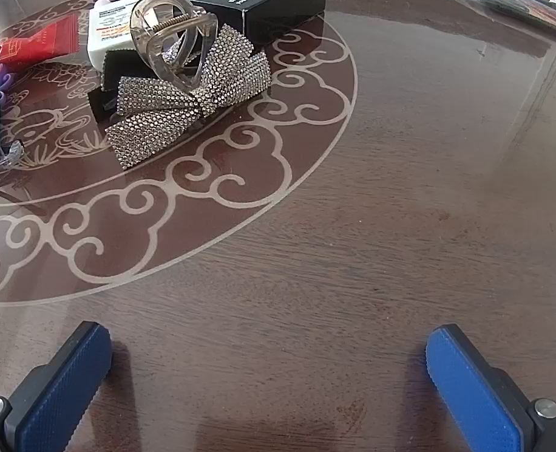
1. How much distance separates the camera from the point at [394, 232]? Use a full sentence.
The camera sees the point at [394, 232] at a depth of 5.5 inches.
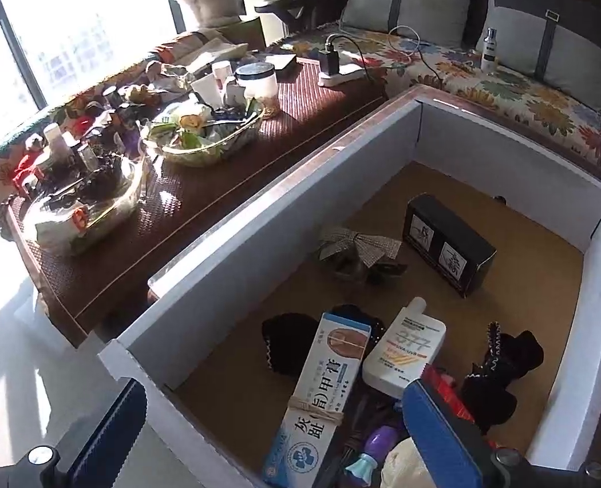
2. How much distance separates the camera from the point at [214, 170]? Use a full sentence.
The camera sees the point at [214, 170] at a depth of 25.5 inches.
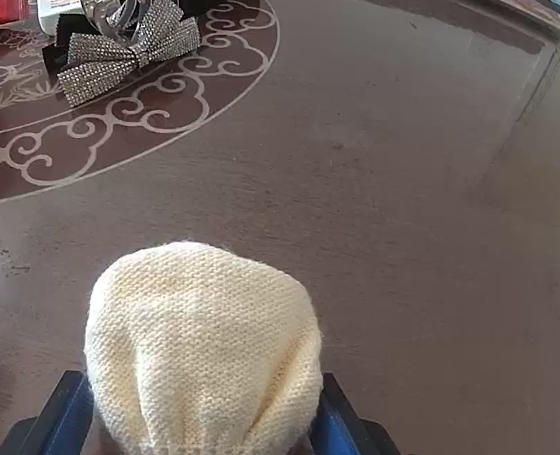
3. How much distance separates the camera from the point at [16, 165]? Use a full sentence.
The camera sees the point at [16, 165] at a depth of 7.0 inches.
